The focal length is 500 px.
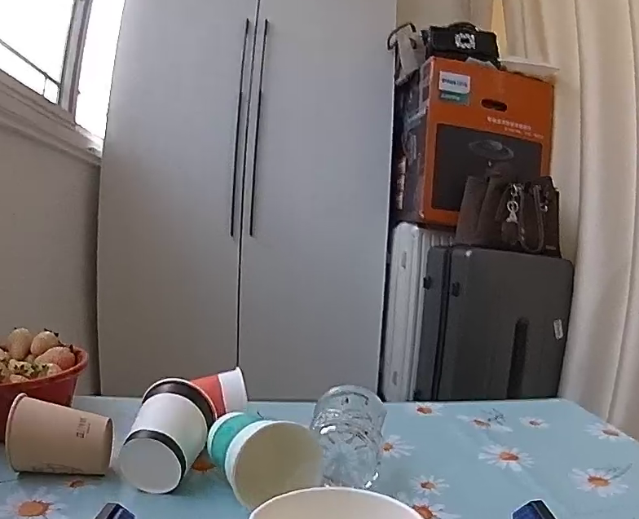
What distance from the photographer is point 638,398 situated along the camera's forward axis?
3.343 ft

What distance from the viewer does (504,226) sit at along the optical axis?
132.5 cm

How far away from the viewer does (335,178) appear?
172.9 cm

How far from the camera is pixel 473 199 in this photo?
1400 mm

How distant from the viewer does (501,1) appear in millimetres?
1839

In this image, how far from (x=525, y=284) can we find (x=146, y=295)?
1.210 metres

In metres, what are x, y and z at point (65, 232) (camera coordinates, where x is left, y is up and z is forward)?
(0.763, 0.114, 1.397)

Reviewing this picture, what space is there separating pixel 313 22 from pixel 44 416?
167.4cm

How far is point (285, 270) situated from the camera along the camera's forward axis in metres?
1.721

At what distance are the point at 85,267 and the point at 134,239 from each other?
0.191 m

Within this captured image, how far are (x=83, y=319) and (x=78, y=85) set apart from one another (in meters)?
0.780

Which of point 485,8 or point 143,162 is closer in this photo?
point 143,162

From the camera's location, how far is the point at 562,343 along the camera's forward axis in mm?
1302

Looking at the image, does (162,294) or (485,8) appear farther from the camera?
(485,8)

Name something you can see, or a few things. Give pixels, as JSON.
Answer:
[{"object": "cut-glass tumbler", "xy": [350, 435]}]

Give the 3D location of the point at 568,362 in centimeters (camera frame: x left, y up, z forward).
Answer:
(-70.4, -26.4, 127.9)

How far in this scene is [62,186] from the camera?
1352mm

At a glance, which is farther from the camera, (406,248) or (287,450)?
(406,248)
